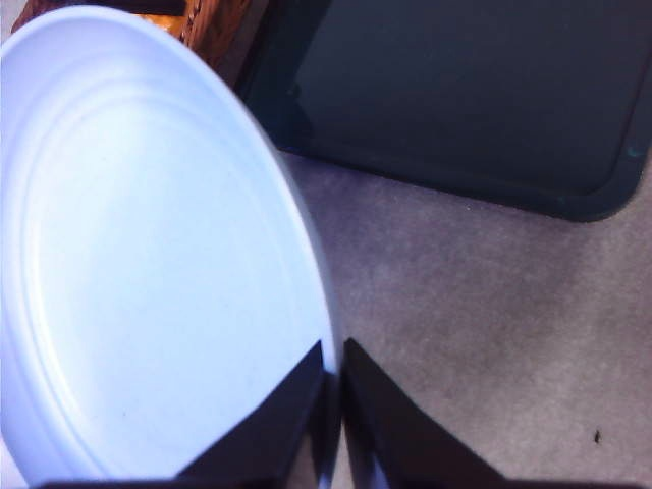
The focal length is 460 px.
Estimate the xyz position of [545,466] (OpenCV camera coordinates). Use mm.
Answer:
(100, 106, 218)

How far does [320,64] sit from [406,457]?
29.8 centimetres

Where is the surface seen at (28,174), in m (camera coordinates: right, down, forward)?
(-0.123, -0.028, 0.186)

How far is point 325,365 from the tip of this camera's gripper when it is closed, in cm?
2.2

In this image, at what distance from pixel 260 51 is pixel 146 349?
251 mm

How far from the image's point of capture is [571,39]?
0.844 feet

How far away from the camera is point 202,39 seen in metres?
0.31

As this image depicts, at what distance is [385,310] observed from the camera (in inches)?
10.48

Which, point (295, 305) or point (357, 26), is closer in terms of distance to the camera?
point (295, 305)

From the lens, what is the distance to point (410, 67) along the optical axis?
0.29 meters

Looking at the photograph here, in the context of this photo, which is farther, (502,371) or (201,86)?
(502,371)

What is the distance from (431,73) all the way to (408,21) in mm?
44

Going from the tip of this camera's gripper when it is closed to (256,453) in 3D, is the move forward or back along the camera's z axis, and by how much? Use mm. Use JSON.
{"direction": "back", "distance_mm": 52}

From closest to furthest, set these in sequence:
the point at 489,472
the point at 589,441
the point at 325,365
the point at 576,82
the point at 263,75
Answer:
the point at 489,472, the point at 325,365, the point at 589,441, the point at 576,82, the point at 263,75

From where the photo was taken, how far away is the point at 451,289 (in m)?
0.26

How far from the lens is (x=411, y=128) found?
283mm

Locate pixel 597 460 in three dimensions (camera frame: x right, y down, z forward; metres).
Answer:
(0.121, 0.100, 0.211)

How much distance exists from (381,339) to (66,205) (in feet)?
0.56

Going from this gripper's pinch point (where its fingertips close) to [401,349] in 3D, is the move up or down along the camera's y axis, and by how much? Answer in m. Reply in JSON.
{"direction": "down", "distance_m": 0.030}

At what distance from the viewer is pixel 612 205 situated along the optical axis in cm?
22.8

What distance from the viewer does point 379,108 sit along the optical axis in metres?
0.29

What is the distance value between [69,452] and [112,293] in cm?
7.1

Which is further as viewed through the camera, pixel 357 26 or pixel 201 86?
pixel 357 26

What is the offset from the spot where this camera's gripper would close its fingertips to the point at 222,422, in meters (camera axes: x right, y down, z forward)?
(-0.038, 0.030, 0.031)

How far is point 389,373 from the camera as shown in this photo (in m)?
0.26

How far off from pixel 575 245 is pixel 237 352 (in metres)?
0.18

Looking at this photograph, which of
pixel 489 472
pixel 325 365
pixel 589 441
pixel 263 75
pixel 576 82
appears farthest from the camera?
pixel 263 75
